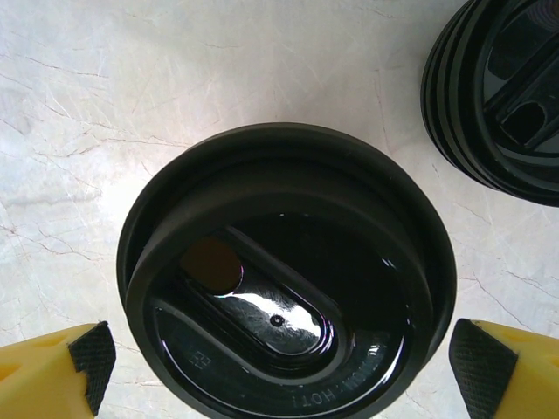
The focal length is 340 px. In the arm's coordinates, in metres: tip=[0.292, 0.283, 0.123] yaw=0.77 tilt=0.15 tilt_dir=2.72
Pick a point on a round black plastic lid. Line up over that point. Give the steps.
Round black plastic lid: at (284, 297)
Where the gripper would land: (280, 340)
Gap right in the image ≈ 0.002 m
Gap up in the image ≈ 0.019 m
Image right, in the arm's axes = (cos(yaw), sin(yaw)) = (cos(0.77), sin(0.77)) = (0.718, 0.696)
Image up, in the arm's axes = (-sin(yaw), cos(yaw)) = (-0.696, 0.718)
Move = gap right × image right + gap up × image up = 0.002 × (0.718, 0.696) + 0.019 × (-0.696, 0.718) = (-0.012, 0.015) m
New position = tip + move = (0.292, 0.283) + (-0.012, 0.015) = (0.280, 0.298) m
Distance to move = √((-0.012)² + 0.015²) = 0.019 m
Lined up before the move (within 0.02 m)? 0.019 < 0.02, so yes
